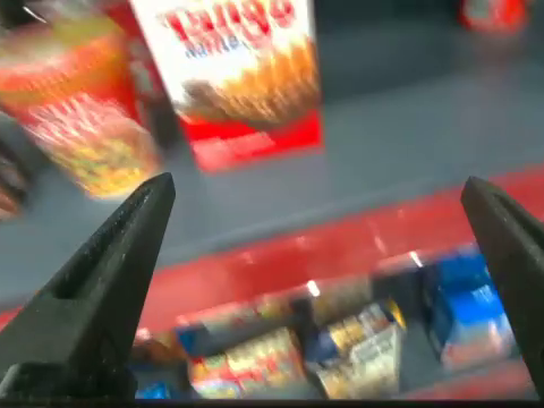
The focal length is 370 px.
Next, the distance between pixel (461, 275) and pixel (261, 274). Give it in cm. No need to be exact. 39 centimetres.
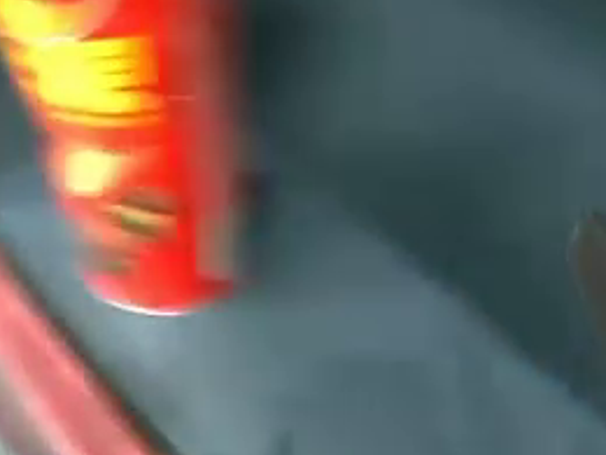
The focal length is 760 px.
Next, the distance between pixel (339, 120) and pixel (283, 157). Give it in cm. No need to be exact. 4 centimetres.
